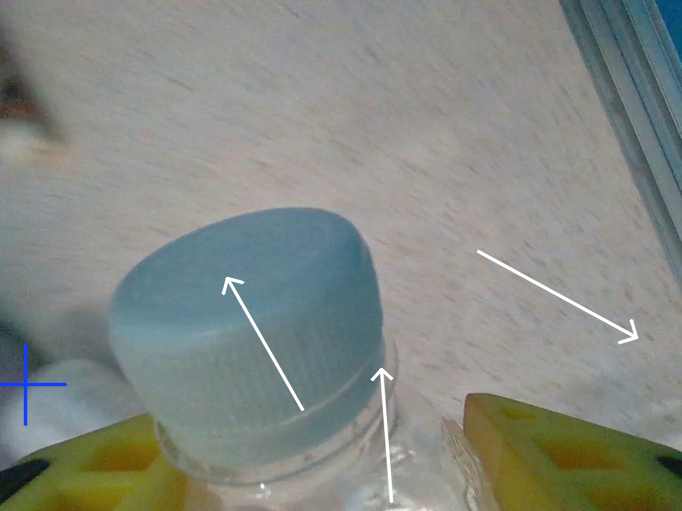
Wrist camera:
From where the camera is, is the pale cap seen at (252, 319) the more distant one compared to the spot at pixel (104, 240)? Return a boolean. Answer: false
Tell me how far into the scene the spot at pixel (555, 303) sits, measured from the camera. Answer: approx. 252mm
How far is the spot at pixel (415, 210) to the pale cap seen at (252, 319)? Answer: approx. 229mm
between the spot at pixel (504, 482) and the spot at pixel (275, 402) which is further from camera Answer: the spot at pixel (504, 482)
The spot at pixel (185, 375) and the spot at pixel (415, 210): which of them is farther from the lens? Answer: the spot at pixel (415, 210)
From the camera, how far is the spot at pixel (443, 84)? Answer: approx. 260mm
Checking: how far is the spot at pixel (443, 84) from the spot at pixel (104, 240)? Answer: approx. 264mm
